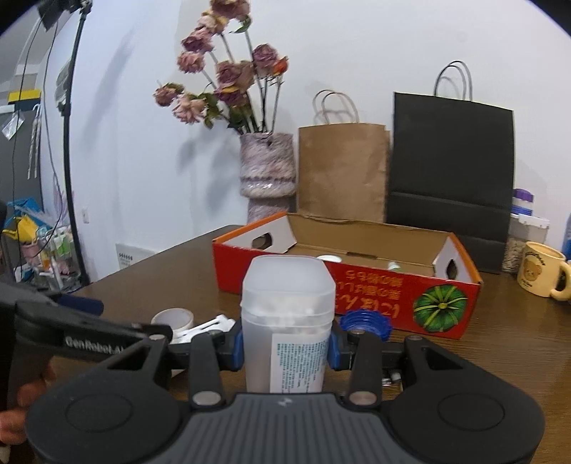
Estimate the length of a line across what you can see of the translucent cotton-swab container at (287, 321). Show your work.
True span ≈ 3.6 cm
Edges: (241, 322), (331, 325)
Apparent span = √((331 − 241)² + (325 − 322)²) = 90 px
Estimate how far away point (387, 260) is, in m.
0.476
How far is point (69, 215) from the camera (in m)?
0.621
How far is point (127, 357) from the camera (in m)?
0.071
